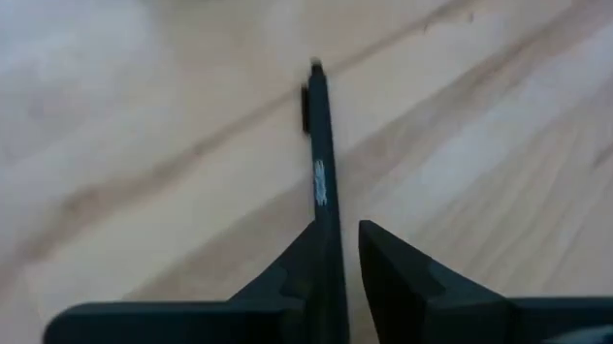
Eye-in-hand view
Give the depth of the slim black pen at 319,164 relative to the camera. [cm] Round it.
14 cm or so.
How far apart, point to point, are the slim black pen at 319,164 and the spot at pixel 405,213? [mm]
Looks like 44 mm.
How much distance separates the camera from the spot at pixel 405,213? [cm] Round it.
Its depth is about 13 cm.
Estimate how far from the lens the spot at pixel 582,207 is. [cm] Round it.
I'd estimate 13 cm.
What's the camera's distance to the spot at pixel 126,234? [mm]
Estimated at 146 mm.
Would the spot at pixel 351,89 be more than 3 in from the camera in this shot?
Yes.
